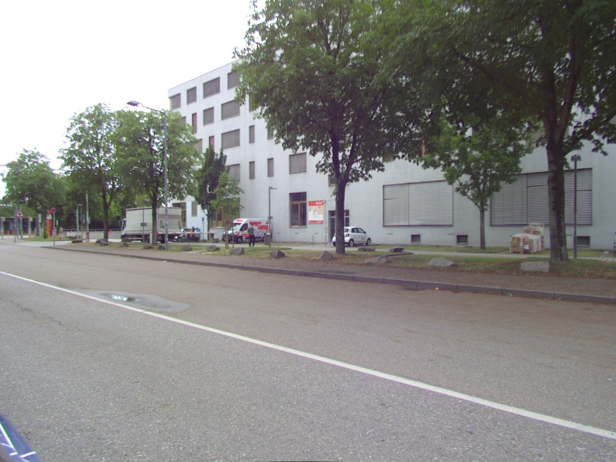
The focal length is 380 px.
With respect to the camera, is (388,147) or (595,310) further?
(388,147)

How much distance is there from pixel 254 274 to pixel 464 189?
57.3 ft

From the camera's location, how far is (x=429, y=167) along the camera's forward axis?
26063 mm

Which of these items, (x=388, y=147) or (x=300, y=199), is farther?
(x=300, y=199)

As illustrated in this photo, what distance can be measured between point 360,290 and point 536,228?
62.0 feet

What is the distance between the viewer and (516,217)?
2637 cm

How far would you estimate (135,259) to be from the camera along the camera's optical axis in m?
19.7

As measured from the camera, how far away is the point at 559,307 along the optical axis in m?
7.25

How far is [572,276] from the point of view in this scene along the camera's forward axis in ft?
32.7

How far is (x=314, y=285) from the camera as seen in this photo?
10.4 m

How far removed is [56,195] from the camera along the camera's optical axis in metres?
42.1

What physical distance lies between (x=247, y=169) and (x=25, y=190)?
908 inches

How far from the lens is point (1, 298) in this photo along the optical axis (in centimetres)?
869

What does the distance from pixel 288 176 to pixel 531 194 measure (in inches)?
859

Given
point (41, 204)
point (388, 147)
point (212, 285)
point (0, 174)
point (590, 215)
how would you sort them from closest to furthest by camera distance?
1. point (212, 285)
2. point (388, 147)
3. point (590, 215)
4. point (41, 204)
5. point (0, 174)

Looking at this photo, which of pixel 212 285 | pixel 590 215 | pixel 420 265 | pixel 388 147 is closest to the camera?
pixel 212 285

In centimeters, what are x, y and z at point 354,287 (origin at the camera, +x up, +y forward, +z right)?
(-142, 997, 122)

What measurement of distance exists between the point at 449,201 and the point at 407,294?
22296 mm

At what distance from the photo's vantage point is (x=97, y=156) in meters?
30.6

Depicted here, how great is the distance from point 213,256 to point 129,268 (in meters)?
5.00

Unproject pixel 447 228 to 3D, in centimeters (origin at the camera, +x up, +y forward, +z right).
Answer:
(15, 2920, 1054)

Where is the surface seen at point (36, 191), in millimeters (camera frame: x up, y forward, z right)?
(4156, 40580, -29036)
